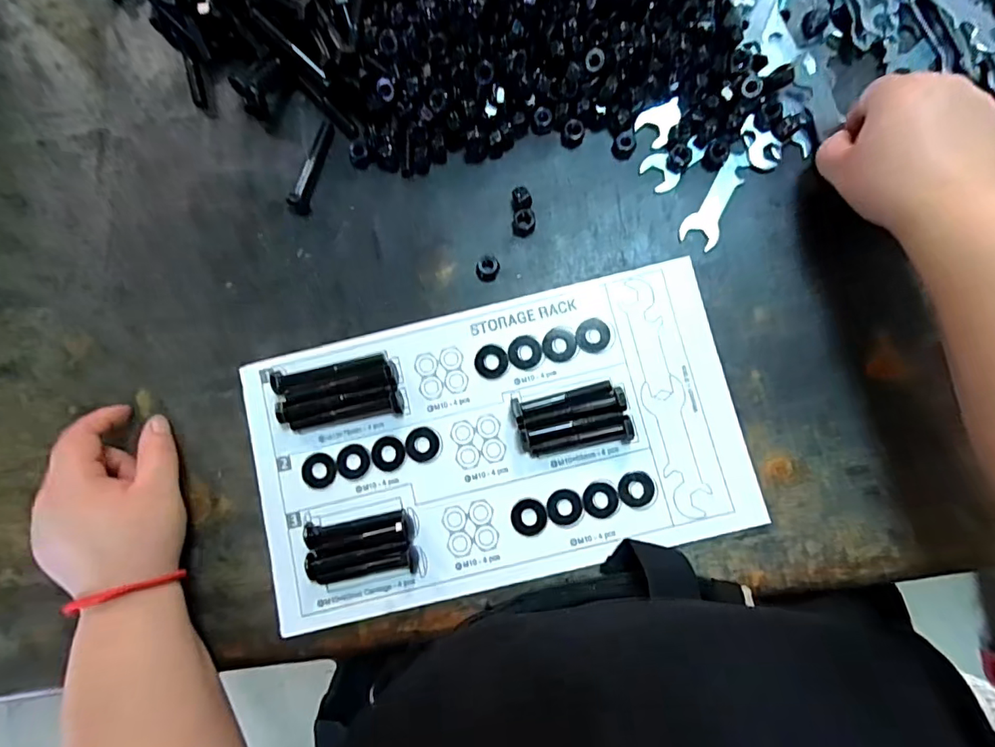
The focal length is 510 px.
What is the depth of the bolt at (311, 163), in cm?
39.1
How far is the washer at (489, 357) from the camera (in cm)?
36.6
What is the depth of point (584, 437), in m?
0.34
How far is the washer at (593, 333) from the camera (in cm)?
36.5
